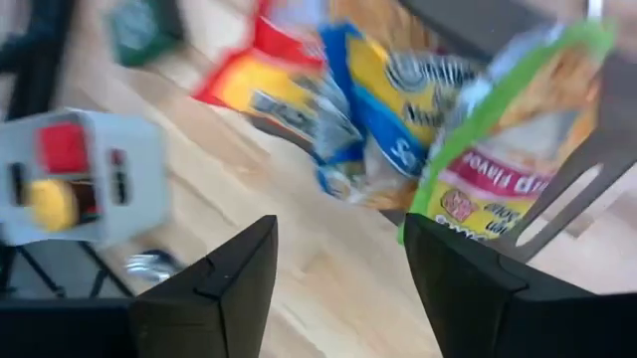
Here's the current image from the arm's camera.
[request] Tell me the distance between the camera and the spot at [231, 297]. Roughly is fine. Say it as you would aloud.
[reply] Six centimetres.
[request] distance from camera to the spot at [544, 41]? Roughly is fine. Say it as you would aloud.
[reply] Eleven centimetres.
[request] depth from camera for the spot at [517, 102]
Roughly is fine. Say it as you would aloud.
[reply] Twelve centimetres.
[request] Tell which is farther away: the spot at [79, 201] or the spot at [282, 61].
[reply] The spot at [79, 201].
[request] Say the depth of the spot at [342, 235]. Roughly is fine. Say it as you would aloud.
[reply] Twenty-nine centimetres.
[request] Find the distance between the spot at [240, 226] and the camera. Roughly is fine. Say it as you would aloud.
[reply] Thirty-four centimetres.
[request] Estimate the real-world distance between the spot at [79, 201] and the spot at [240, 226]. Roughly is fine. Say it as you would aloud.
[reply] Fifteen centimetres.
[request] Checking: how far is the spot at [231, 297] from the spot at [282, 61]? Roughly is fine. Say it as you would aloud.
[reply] Fifteen centimetres.
